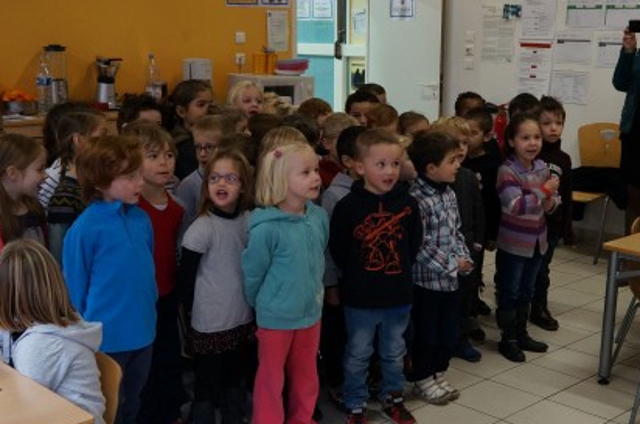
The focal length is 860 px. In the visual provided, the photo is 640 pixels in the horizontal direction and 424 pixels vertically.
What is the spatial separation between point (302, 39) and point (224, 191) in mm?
6660

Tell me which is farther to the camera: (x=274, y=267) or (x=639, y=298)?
(x=639, y=298)

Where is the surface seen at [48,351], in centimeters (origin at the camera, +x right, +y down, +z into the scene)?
(-72, 37, 233)

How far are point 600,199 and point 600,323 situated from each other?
2.00 metres

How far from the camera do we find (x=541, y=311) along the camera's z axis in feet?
15.6

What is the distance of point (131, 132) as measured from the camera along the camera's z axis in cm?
318

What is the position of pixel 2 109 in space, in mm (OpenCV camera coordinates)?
(-2047, -659, 5714)

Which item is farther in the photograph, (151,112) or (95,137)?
(151,112)

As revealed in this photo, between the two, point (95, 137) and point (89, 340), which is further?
point (95, 137)

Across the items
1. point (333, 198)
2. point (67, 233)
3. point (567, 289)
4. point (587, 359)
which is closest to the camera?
point (67, 233)

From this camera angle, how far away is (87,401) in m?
2.38

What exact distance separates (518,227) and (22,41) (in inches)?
145

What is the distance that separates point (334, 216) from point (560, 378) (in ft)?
4.84

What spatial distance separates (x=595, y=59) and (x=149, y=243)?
181 inches

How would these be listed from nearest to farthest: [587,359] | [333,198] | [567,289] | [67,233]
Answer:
[67,233], [333,198], [587,359], [567,289]

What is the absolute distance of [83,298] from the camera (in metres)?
2.85

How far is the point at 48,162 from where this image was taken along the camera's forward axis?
3.71 meters

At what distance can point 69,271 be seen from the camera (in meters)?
2.83

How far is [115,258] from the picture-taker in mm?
2801

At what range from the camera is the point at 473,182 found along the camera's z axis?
12.8 ft

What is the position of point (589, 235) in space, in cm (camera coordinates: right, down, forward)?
(213, 18, 671)

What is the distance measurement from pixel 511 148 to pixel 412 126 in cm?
50

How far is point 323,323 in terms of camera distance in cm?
363
